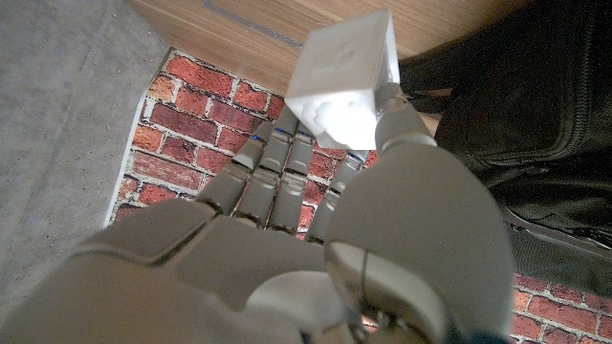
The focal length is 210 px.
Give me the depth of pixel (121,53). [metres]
0.47
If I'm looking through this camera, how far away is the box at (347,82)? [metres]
0.10
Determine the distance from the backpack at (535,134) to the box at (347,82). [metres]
0.14
